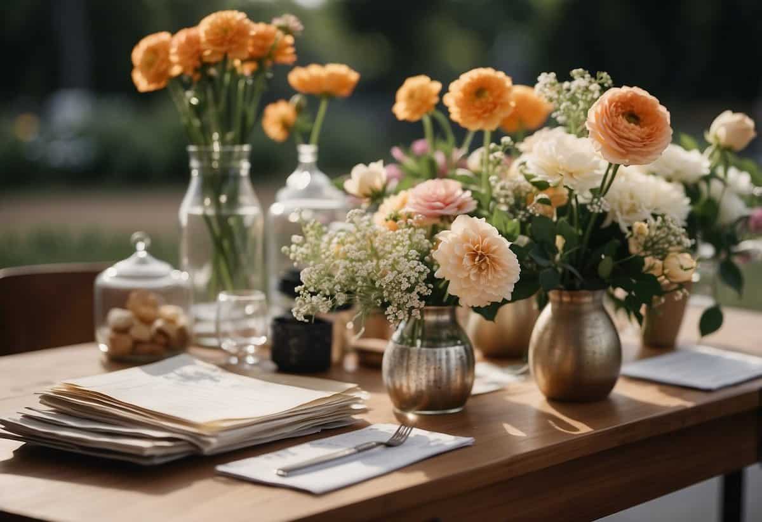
**How wide is the tall clear glass vase at pixel <220, 232> where the fingers would close on it?
A. 0.6 feet
B. 0.3 feet
C. 0.2 feet**
B

**Set the gripper width for the gold metal vase at pixel <575, 347>: how wide is it?
A. 0.3 feet
B. 0.5 feet**
A

**What does the floral arrangement at pixel <216, 71> measure across?
A. 3.9 feet
B. 2.1 feet
C. 1.2 feet
D. 0.6 feet**
D

**Check whether the glass cloche jar at pixel <141, 308> measures more than 0.2 feet from side to side.
A. No
B. Yes**
B

**Which is closest to the camera between the silver fork at pixel <350, 451> and the tall clear glass vase at pixel <220, 232>?
A. the silver fork
B. the tall clear glass vase**
A

**distance from camera to the gold metal vase at pixel <575, 347>?
A. 1.1 feet
B. 2.4 feet
C. 10.5 feet
D. 5.0 feet**
D

